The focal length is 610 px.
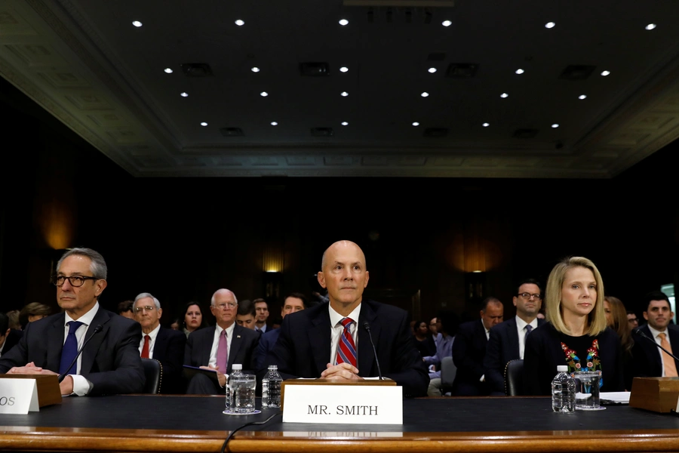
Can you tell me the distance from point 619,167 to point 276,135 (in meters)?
6.65

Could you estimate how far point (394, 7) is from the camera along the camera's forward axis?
675cm

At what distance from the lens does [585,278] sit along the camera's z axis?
2.88m

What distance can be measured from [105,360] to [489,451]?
6.50ft

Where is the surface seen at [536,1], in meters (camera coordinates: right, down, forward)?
(2.15, -2.45, 6.67)

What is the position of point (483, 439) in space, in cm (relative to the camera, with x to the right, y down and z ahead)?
(32, 48, 138)

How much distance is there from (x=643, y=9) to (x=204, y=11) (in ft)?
16.1

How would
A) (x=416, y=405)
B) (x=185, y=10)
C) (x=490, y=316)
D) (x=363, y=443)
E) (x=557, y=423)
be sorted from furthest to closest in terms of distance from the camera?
(x=185, y=10)
(x=490, y=316)
(x=416, y=405)
(x=557, y=423)
(x=363, y=443)

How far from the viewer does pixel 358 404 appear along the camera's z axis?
1.66 metres

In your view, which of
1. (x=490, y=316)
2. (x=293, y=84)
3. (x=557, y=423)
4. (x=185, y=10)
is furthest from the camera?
(x=293, y=84)

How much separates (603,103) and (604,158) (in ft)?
7.83

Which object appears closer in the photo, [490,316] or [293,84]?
[490,316]

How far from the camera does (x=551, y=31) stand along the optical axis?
735 centimetres

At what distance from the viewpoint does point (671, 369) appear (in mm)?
4551

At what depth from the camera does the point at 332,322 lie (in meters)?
2.77

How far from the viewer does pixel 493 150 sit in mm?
11453

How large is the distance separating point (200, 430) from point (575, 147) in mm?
11040

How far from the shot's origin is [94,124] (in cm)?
985

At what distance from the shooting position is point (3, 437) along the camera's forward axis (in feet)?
4.60

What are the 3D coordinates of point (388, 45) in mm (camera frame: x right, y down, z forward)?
(624, -2281, 7738)

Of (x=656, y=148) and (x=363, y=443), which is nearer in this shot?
(x=363, y=443)

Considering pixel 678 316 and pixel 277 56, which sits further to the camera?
pixel 678 316

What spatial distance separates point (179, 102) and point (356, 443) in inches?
349
